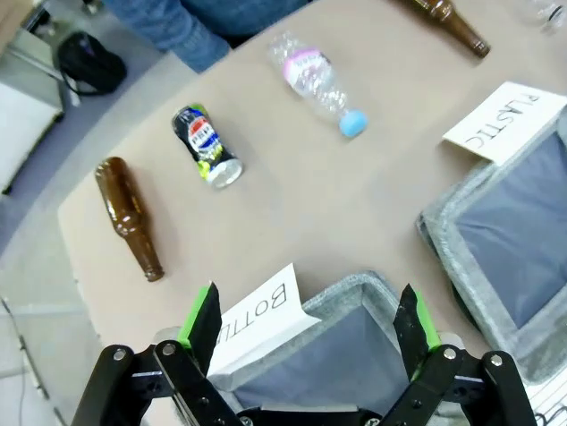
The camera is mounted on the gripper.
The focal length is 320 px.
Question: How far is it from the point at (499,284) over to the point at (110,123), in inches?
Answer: 77.5 inches

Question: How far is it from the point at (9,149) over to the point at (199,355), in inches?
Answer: 96.4 inches

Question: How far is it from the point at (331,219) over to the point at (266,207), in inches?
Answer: 3.2 inches

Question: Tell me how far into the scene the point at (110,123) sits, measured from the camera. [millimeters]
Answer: 1682 millimeters

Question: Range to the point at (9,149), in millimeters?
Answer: 1622 millimeters

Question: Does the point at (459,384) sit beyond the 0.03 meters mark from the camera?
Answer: Yes

